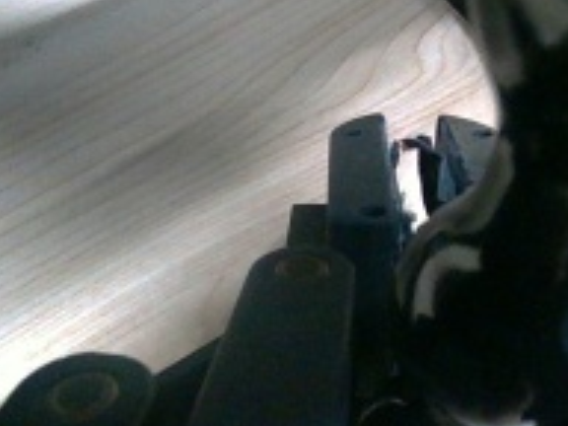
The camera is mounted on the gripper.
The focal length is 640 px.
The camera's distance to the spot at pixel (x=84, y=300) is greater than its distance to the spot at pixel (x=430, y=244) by 0.07 metres.
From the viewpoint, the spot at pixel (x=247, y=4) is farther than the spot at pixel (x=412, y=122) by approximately 0.04 metres.
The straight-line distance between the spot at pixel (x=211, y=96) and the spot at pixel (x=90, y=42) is 0.04 metres.
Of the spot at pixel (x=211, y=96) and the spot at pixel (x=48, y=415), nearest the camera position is the spot at pixel (x=48, y=415).
